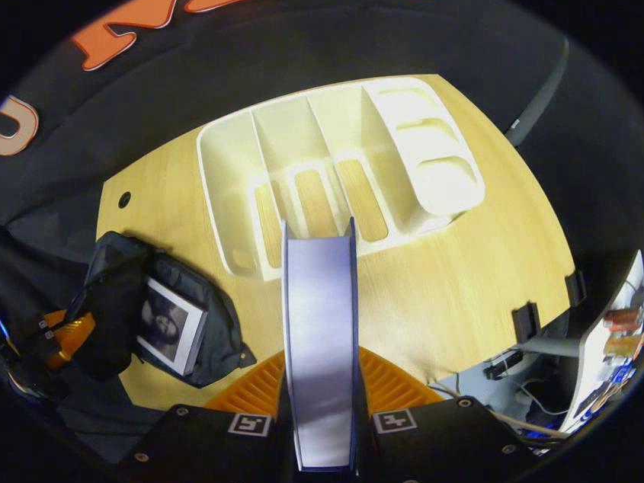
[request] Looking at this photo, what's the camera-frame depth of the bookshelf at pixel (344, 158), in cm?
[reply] 43.4
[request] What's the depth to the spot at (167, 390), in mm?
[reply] 370
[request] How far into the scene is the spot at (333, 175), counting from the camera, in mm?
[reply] 427
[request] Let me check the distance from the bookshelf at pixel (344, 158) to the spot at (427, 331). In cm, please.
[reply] 37.2
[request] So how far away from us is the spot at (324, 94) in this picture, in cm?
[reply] 27.0
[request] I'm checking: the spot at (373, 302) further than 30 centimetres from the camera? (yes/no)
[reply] yes
